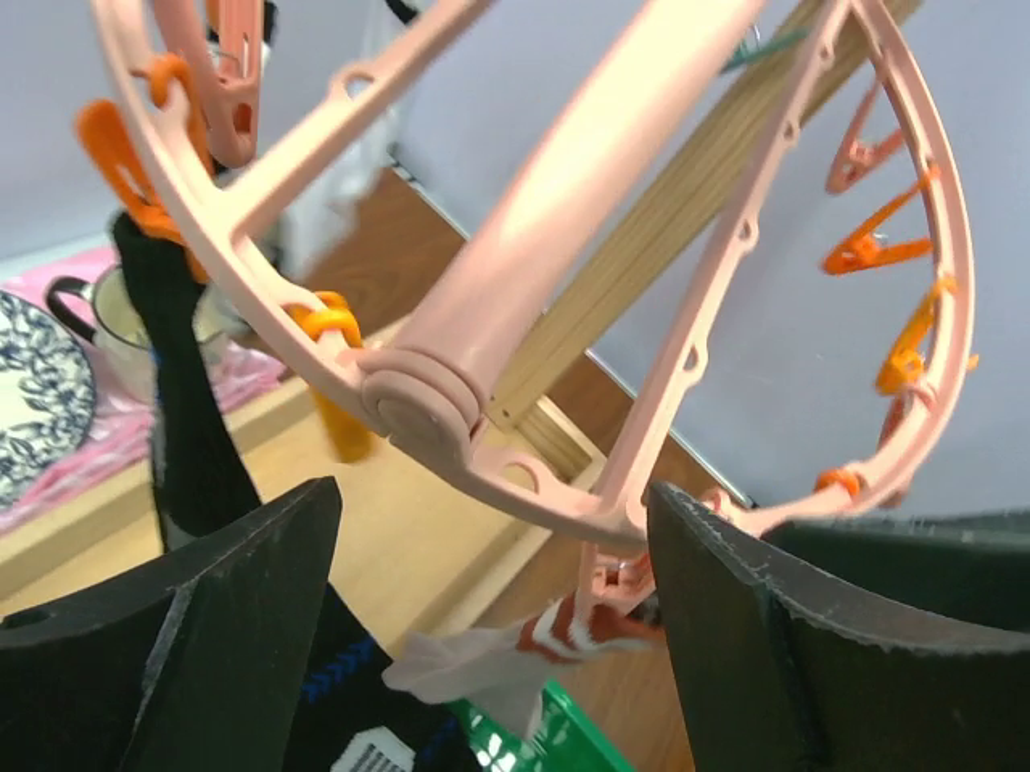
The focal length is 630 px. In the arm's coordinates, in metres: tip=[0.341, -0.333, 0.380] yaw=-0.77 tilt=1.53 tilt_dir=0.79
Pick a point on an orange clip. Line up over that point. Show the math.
Orange clip: at (903, 369)
Going straight down, the gripper lands at: (283, 751)
Error right in the picture ≈ 0.180 m
Error up in the picture ≈ 0.098 m
Picture right, in the arm's axes = (cos(yaw), sin(yaw)) = (cos(-0.77), sin(-0.77)) = (0.718, -0.696)
Picture up, in the arm's axes = (-sin(yaw), cos(yaw)) = (0.696, 0.718)
Move = error right × picture right + error up × picture up = 0.180 × (0.718, -0.696) + 0.098 × (0.696, 0.718) = (0.197, -0.055) m
Target = tip + move = (0.341, -0.333) + (0.197, -0.055) = (0.538, -0.388) m
Distance to move = √(0.197² + (-0.055)²) = 0.205 m
Lined up already (within 0.02 m)? 0.205 ≥ 0.02, so no
